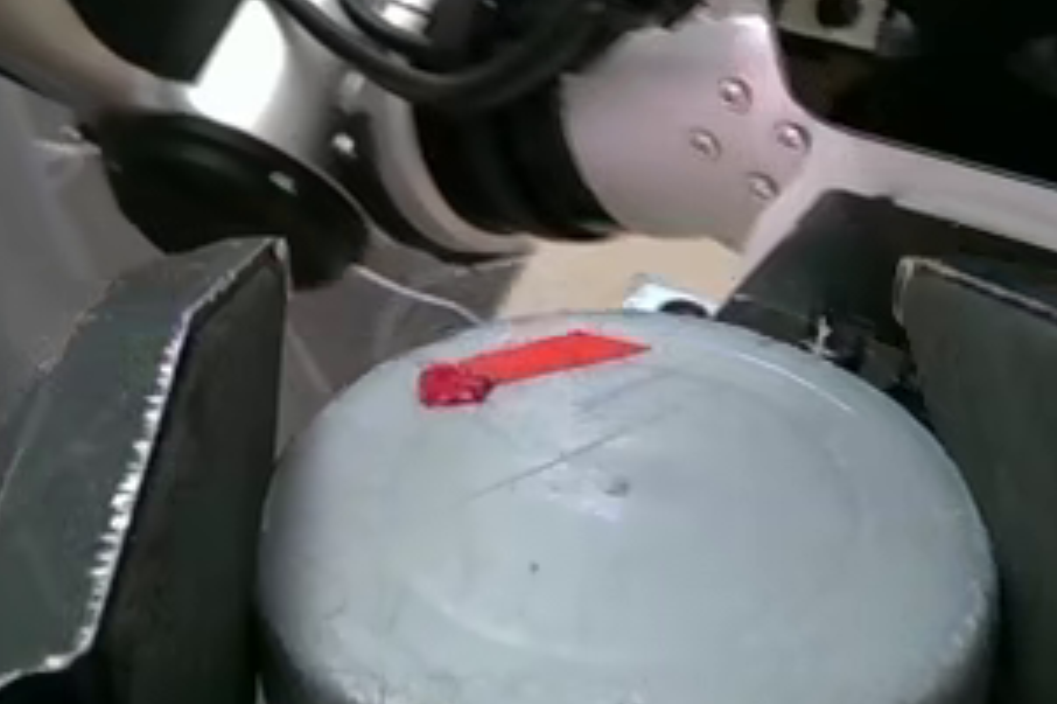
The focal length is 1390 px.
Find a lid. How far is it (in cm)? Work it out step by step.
Pixel: (621, 607)
Endpoints: (259, 538), (986, 686)
Apparent size = √((986 - 259)² + (686 - 538)²) = 742 px
Actual size ≈ 4.2 cm
Distance = focal length · actual size / apparent size = 1390 · 4.2 / 742 = 7.9 cm
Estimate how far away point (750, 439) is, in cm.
8.9
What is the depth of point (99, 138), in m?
0.318
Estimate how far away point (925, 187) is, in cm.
15.3
